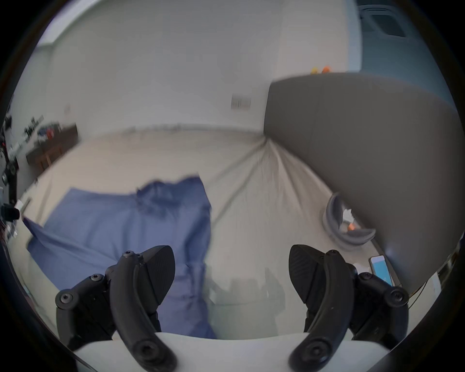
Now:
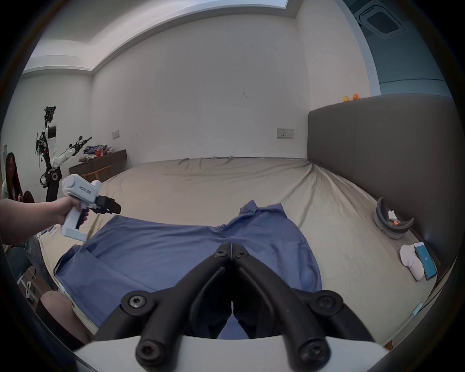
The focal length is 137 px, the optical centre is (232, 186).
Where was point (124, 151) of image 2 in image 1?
[74, 126]
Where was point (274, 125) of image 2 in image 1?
[229, 93]
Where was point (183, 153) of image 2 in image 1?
[130, 123]
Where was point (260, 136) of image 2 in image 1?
[213, 104]
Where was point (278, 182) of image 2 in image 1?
[214, 159]
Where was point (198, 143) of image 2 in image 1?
[145, 111]
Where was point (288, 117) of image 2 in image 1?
[246, 86]
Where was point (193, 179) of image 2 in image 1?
[127, 155]
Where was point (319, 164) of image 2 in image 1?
[274, 139]
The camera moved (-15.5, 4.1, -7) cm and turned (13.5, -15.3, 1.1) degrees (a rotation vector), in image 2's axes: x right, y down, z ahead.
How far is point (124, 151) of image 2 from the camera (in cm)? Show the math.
Same point in image 1: (74, 126)
Lens distortion: too large to triangulate
Depth ≈ 146.0 cm
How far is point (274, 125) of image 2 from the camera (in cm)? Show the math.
Same point in image 1: (229, 93)
Lens distortion: too large to triangulate
Depth ≈ 123.4 cm
